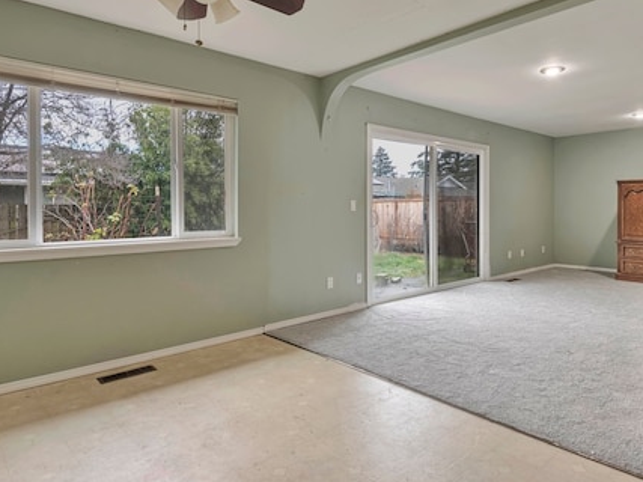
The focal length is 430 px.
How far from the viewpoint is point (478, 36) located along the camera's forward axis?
2.80 meters

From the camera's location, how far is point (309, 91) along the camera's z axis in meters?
4.15

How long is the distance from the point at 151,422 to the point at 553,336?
300 centimetres

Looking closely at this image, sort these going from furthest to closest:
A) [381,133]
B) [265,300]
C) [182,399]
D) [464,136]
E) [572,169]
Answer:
[572,169] → [464,136] → [381,133] → [265,300] → [182,399]

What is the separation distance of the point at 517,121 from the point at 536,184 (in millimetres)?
1495

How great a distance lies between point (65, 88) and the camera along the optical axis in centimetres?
304

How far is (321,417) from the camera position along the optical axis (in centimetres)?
235

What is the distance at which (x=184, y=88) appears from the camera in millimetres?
3440

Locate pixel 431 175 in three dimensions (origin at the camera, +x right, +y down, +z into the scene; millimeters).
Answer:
(1447, -856, 5352)

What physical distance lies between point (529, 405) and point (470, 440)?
50 centimetres

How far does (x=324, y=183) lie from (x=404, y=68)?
1351mm

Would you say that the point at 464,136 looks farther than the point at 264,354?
Yes

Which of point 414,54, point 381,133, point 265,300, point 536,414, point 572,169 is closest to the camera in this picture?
point 536,414

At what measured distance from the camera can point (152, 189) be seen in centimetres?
347

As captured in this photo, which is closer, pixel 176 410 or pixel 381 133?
pixel 176 410

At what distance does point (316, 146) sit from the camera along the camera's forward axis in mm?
4227

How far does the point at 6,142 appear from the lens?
2930mm

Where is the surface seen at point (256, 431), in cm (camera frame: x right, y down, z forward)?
(-30, 94, 227)

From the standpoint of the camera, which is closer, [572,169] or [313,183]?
[313,183]

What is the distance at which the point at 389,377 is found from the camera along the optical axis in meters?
2.81

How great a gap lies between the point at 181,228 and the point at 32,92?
4.22 ft

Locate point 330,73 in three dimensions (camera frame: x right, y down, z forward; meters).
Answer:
(0.11, -1.62, 4.03)

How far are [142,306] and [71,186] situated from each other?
37.9 inches
